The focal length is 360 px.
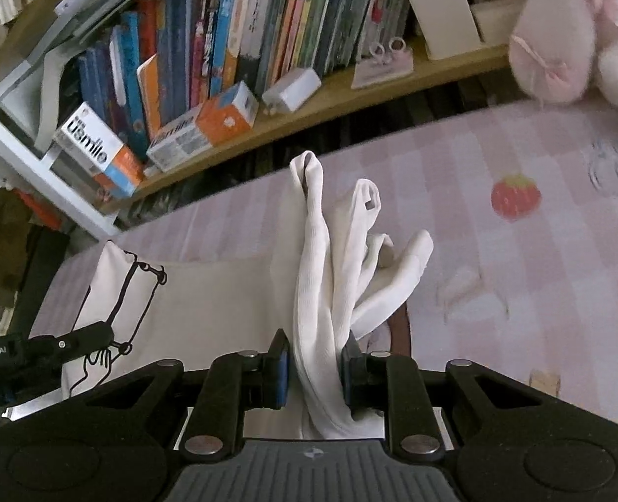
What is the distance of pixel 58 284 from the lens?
1.829 feet

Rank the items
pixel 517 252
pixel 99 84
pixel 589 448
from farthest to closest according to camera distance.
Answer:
pixel 99 84
pixel 517 252
pixel 589 448

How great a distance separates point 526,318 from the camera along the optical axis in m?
0.180

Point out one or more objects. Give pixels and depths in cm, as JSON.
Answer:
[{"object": "wooden bookshelf", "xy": [324, 104], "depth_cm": 34.5}, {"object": "pink checked bed cover", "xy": [570, 267], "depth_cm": 17.9}, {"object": "white garment", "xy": [333, 277], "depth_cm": 13.4}]

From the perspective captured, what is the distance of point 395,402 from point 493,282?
16.3 centimetres

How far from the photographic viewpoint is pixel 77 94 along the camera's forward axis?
42.4cm

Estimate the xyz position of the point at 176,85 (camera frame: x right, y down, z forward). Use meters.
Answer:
(-0.162, -0.202, 0.398)

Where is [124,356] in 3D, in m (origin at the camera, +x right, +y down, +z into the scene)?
(-0.130, 0.074, 0.229)

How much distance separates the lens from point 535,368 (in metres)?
0.162

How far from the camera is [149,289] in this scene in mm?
242

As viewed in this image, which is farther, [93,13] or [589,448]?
[93,13]

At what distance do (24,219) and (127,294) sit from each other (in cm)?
47.5

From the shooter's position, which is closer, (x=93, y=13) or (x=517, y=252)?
(x=517, y=252)

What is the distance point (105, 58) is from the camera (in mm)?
370

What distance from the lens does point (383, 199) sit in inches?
11.26

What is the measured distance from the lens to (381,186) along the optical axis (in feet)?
0.969

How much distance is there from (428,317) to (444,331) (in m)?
0.015

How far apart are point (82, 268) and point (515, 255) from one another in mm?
600
